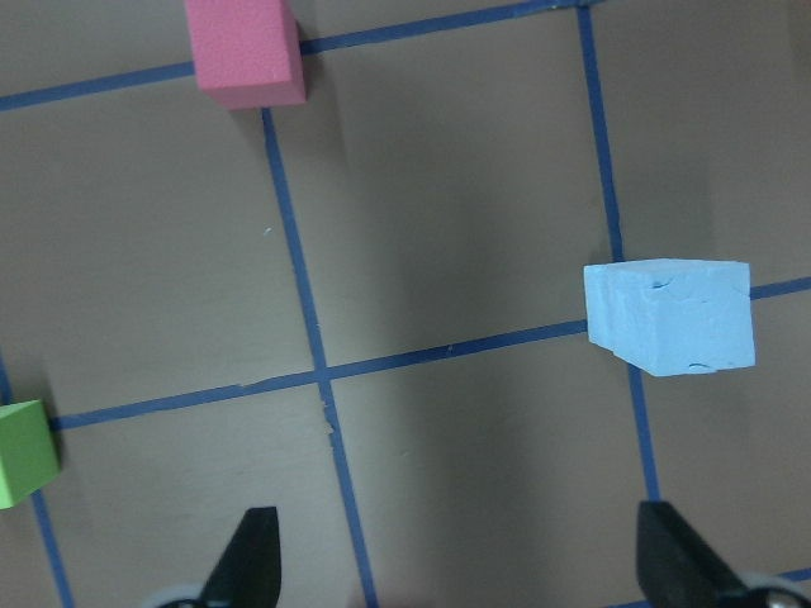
Operator: Depth to the resting block @ column 674, row 317, please. Use m.
Robot: Roughly 0.338 meters from the viewpoint.
Operator: Determine if the resting block @ column 674, row 317 is positioned left of the end effector. Answer yes or no.
Robot: no
Operator: Seen from my wrist camera, is the resting block @ column 674, row 317 above or below my line, and how far (m)?
Robot: Approximately 0.031 meters up.
